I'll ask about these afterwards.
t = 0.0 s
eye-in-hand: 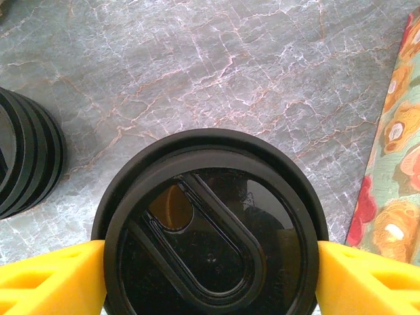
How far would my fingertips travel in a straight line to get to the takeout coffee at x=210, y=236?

6 millimetres

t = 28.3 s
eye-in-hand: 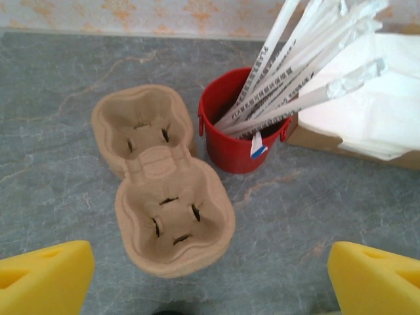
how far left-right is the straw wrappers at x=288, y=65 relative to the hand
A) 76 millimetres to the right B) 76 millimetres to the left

A

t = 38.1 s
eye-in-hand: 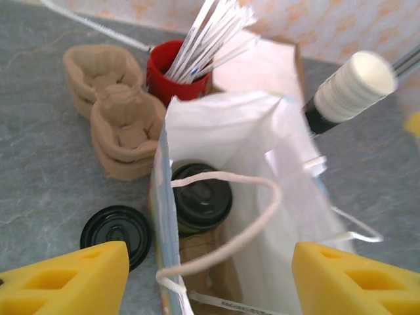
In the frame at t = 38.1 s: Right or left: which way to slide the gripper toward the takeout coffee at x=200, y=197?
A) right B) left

B

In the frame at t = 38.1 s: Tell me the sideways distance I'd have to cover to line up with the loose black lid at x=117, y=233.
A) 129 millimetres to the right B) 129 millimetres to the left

B

